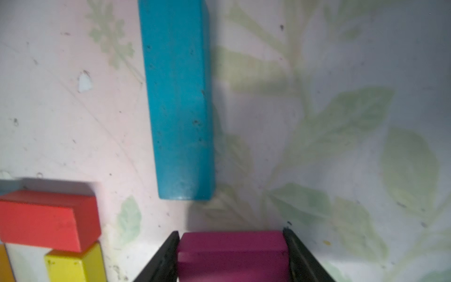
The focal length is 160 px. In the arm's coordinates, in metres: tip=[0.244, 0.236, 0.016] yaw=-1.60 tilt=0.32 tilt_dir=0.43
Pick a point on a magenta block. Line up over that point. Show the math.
Magenta block: pixel (216, 256)
Spot straight below the gripper: (227, 235)
Error right in the picture ≈ -0.003 m
Error up in the picture ≈ 0.000 m
Picture right, in the arm's axes = (cos(yaw), sin(yaw)) = (cos(-1.60), sin(-1.60)) = (-0.029, -1.000)
Picture up, in the arm's axes = (-sin(yaw), cos(yaw)) = (1.000, -0.029)
Move = error right × picture right + error up × picture up = -0.003 × (-0.029, -1.000) + 0.000 × (1.000, -0.029) = (0.000, 0.003) m
New position = tip + move = (0.244, 0.236) + (0.000, 0.003) = (0.244, 0.239) m
Distance to move = √(0.000² + 0.003²) = 0.003 m
Lined up already (within 0.02 m)? 0.003 < 0.02, so yes
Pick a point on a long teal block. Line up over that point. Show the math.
Long teal block: pixel (174, 21)
Spot straight below the gripper: (227, 235)
Error right in the picture ≈ -0.023 m
Error up in the picture ≈ 0.103 m
Picture right, in the arm's axes = (cos(yaw), sin(yaw)) = (cos(-1.60), sin(-1.60)) = (-0.029, -1.000)
Picture up, in the arm's axes = (-sin(yaw), cos(yaw)) = (1.000, -0.029)
Move = error right × picture right + error up × picture up = -0.023 × (-0.029, -1.000) + 0.103 × (1.000, -0.029) = (0.104, 0.020) m
New position = tip + move = (0.244, 0.236) + (0.104, 0.020) = (0.348, 0.256) m
Distance to move = √(0.104² + 0.020²) = 0.106 m
Lined up already (within 0.02 m)? 0.106 ≥ 0.02, so no
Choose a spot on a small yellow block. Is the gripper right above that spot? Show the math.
Small yellow block: pixel (71, 266)
Spot straight below the gripper: (227, 235)
Error right in the picture ≈ -0.100 m
Error up in the picture ≈ -0.026 m
Picture right, in the arm's axes = (cos(yaw), sin(yaw)) = (cos(-1.60), sin(-1.60)) = (-0.029, -1.000)
Picture up, in the arm's axes = (-sin(yaw), cos(yaw)) = (1.000, -0.029)
Move = error right × picture right + error up × picture up = -0.100 × (-0.029, -1.000) + (-0.026) × (1.000, -0.029) = (-0.023, 0.101) m
New position = tip + move = (0.244, 0.236) + (-0.023, 0.101) = (0.221, 0.337) m
Distance to move = √((-0.023)² + 0.101²) = 0.104 m
Lined up (within 0.02 m)? 0.104 ≥ 0.02, so no
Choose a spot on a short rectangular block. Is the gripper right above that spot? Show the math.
Short rectangular block: pixel (46, 219)
Spot straight below the gripper: (227, 235)
Error right in the picture ≈ -0.110 m
Error up in the picture ≈ 0.006 m
Picture right, in the arm's axes = (cos(yaw), sin(yaw)) = (cos(-1.60), sin(-1.60)) = (-0.029, -1.000)
Picture up, in the arm's axes = (-sin(yaw), cos(yaw)) = (1.000, -0.029)
Move = error right × picture right + error up × picture up = -0.110 × (-0.029, -1.000) + 0.006 × (1.000, -0.029) = (0.009, 0.110) m
New position = tip + move = (0.244, 0.236) + (0.009, 0.110) = (0.253, 0.346) m
Distance to move = √(0.009² + 0.110²) = 0.110 m
Lined up (within 0.02 m)? 0.110 ≥ 0.02, so no
